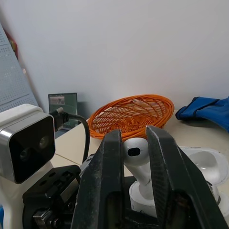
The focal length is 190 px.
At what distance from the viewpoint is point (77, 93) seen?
1010 mm

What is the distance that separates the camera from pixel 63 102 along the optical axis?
1052 mm

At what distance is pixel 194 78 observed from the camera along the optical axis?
57.5 centimetres

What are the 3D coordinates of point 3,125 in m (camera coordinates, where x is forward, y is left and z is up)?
(0.128, 0.076, -0.007)

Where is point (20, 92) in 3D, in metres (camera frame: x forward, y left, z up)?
(1.298, 0.654, 0.151)

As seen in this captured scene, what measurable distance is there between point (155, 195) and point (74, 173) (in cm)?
9.4

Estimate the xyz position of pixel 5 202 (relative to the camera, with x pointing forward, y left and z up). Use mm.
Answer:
(137, 80, -65)

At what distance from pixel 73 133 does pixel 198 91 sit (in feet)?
1.534

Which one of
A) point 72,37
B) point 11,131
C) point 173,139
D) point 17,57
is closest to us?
point 173,139

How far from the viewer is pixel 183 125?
57.2 cm

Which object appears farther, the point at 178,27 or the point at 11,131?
the point at 178,27

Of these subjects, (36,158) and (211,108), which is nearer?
(36,158)

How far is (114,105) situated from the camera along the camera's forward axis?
0.700 m

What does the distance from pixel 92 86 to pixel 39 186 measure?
2.587 feet

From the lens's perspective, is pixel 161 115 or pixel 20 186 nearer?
pixel 20 186

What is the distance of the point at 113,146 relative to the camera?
0.077 metres

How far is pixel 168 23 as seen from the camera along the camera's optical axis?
1.842ft

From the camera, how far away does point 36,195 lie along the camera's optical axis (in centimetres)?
13.7

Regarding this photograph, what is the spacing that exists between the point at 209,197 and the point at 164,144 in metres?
0.025

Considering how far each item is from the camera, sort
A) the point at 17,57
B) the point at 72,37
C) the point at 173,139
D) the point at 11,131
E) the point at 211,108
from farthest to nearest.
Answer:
1. the point at 17,57
2. the point at 72,37
3. the point at 211,108
4. the point at 11,131
5. the point at 173,139

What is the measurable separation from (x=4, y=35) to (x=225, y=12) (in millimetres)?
1299

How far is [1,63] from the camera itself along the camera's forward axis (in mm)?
1229

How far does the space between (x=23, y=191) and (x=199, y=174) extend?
13.6 centimetres
